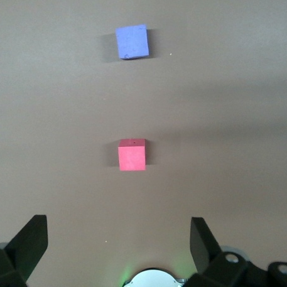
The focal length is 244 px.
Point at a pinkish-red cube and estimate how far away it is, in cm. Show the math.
Position in the image: (131, 156)
Edges: (132, 139), (132, 170)
Apparent span = 170 − 139 = 31 px
Actual span ≈ 7.6 cm
Depth = focal length × actual span / apparent span = 244 × 7.6 / 31 = 59.8 cm
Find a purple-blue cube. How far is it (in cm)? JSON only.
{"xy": [132, 42], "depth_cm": 48.7}
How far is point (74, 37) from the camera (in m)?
0.546
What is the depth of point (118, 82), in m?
0.570
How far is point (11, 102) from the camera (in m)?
0.593
